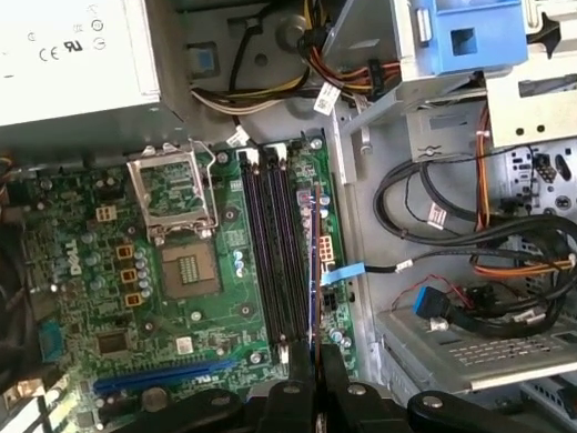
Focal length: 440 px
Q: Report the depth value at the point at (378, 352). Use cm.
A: Approximately 35.4 cm.
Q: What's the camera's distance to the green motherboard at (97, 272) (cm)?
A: Its depth is about 32.8 cm.
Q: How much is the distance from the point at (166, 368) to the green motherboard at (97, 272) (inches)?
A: Best guess: 3.6 in.
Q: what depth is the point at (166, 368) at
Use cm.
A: Approximately 33.4 cm.
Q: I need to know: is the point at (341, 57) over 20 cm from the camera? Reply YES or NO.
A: YES
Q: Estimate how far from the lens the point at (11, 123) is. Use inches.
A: That's 7.2 in.
